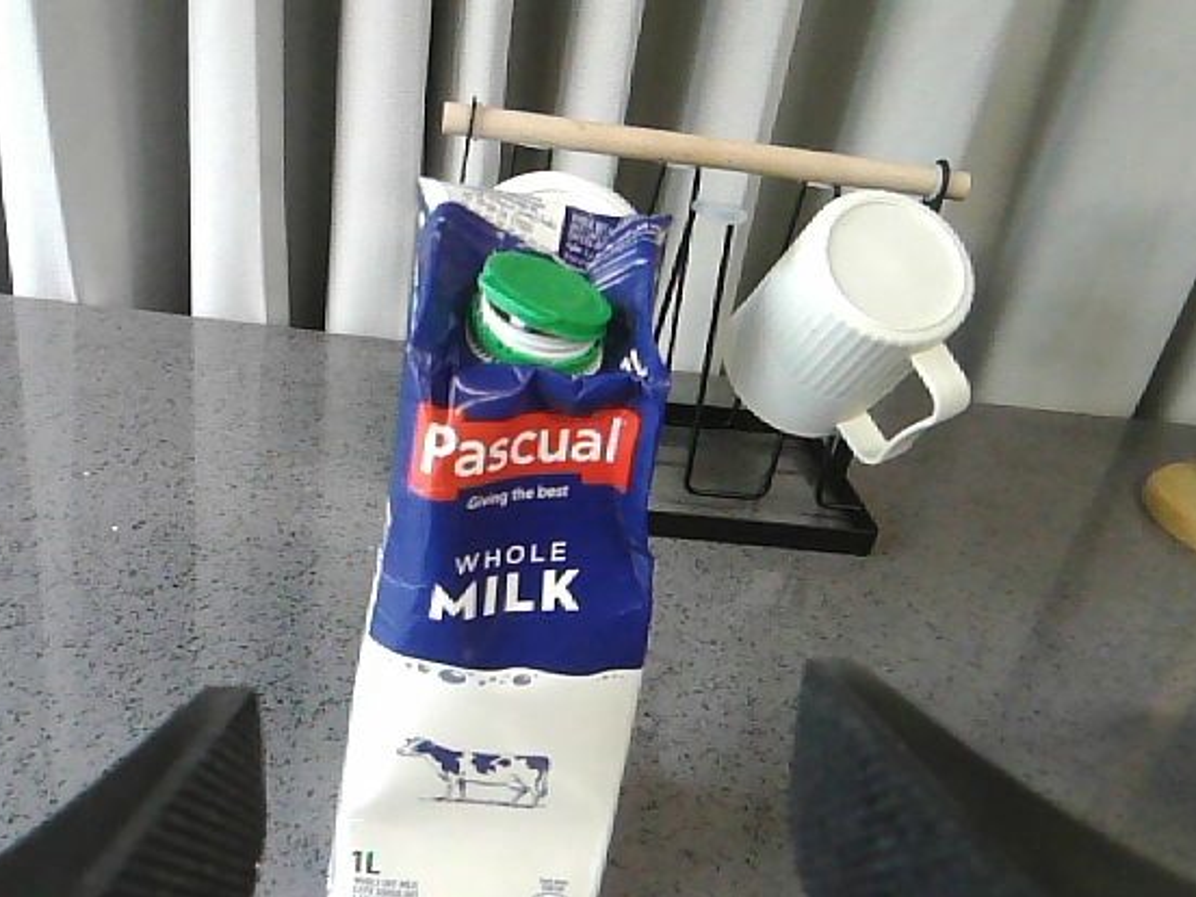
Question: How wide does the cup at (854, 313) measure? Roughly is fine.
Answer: 0.10 m

